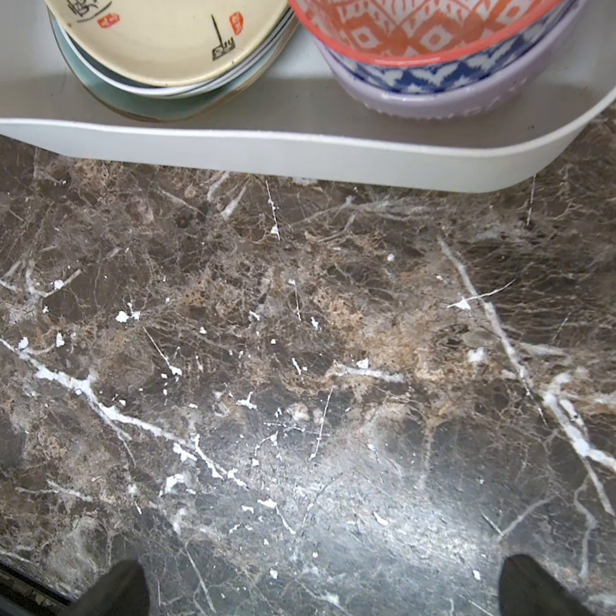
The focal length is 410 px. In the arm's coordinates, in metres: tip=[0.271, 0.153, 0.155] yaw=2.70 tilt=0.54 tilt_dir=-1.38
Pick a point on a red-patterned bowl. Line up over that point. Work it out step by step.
Red-patterned bowl: pixel (424, 26)
Where the gripper would land: (405, 432)
Gap right in the picture ≈ 0.012 m
Gap up in the picture ≈ 0.177 m
Picture right, in the arm's axes = (cos(yaw), sin(yaw)) = (cos(2.70), sin(2.70)) = (-0.904, 0.427)
Picture up, in the arm's axes = (-sin(yaw), cos(yaw)) = (-0.427, -0.904)
Move = gap right × picture right + gap up × picture up = 0.012 × (-0.904, 0.427) + 0.177 × (-0.427, -0.904) = (-0.086, -0.155) m
Target = tip + move = (0.271, 0.153) + (-0.086, -0.155) = (0.185, -0.002) m
Length of the move = √((-0.086)² + (-0.155)²) = 0.177 m
Lined up before moving (within 0.02 m)? 0.177 ≥ 0.02, so no
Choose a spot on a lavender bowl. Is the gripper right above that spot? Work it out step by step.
Lavender bowl: pixel (436, 102)
Where the gripper would land: (405, 432)
Gap right in the picture ≈ 0.020 m
Gap up in the picture ≈ 0.133 m
Picture right, in the arm's axes = (cos(yaw), sin(yaw)) = (cos(2.70), sin(2.70)) = (-0.904, 0.427)
Picture up, in the arm's axes = (-sin(yaw), cos(yaw)) = (-0.427, -0.904)
Move = gap right × picture right + gap up × picture up = 0.020 × (-0.904, 0.427) + 0.133 × (-0.427, -0.904) = (-0.075, -0.112) m
Target = tip + move = (0.271, 0.153) + (-0.075, -0.112) = (0.196, 0.041) m
Length of the move = √((-0.075)² + (-0.112)²) = 0.135 m
Lined up (within 0.02 m)? 0.135 ≥ 0.02, so no
